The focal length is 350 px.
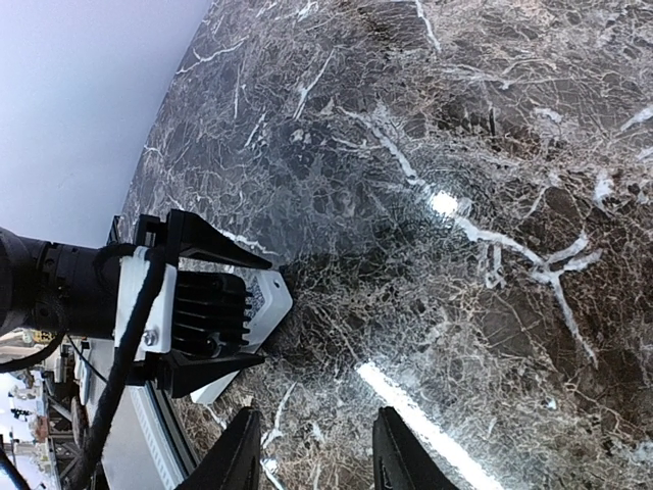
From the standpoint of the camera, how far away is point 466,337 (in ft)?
0.516

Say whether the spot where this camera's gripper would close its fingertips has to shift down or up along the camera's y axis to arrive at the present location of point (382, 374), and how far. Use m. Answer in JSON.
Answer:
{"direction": "down", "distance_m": 0.021}

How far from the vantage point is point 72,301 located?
163mm

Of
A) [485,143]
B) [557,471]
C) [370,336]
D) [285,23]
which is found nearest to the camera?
[557,471]

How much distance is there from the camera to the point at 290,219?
265 millimetres

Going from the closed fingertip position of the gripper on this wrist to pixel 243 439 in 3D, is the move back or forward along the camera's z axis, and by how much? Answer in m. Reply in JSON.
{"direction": "back", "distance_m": 0.017}

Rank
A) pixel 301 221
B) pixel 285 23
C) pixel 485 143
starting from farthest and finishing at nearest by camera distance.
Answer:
pixel 285 23 → pixel 301 221 → pixel 485 143

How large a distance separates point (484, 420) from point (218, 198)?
30.9 centimetres

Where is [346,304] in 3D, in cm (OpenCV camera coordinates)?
(1.8, 3.6, 21.4)

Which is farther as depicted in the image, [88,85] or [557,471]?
[88,85]

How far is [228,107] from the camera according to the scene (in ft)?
1.259

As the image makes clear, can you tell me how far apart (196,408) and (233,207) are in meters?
0.212

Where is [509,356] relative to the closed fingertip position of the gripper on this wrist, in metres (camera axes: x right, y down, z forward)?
(0.089, 0.000, 0.046)

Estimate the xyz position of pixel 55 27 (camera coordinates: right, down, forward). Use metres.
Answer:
(-0.493, -0.413, 0.442)

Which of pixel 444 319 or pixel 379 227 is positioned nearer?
pixel 444 319

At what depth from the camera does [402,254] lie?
0.192 m

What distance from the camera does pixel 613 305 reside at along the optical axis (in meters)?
0.110

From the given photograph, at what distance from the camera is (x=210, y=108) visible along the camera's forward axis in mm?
421

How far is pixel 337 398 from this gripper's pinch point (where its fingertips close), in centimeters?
12.1

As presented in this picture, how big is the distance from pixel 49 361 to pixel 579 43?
1.635 meters

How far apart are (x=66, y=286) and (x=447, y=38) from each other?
27.7cm

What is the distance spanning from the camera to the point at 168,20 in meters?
0.559

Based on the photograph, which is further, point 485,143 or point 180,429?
point 180,429

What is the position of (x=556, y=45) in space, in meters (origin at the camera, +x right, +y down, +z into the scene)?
(0.131, -0.109, 0.138)

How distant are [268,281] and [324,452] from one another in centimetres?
12.5

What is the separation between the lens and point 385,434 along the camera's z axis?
0.265 feet

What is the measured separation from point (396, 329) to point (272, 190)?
0.159 meters
